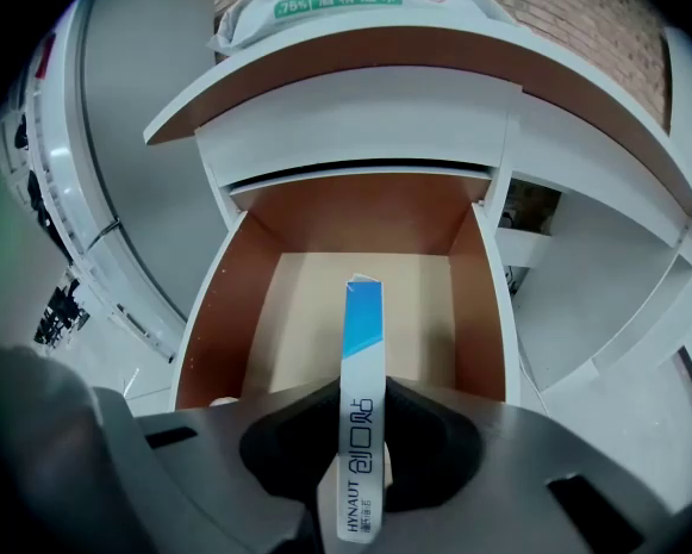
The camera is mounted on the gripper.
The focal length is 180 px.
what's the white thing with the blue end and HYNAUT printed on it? It's a slim box of adhesive bandages.
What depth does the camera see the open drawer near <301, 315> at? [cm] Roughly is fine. 23 cm
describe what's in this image A wrist-camera view of a gripper holding a slim white and blue box above an open, mostly empty drawer in a white desk.
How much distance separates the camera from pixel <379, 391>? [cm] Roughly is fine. 8 cm
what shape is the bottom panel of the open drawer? Roughly rectangular
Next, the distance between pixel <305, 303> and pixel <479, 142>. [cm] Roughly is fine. 25 cm
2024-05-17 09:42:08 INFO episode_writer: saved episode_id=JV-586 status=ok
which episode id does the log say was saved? The log says episode JV-586 was saved.
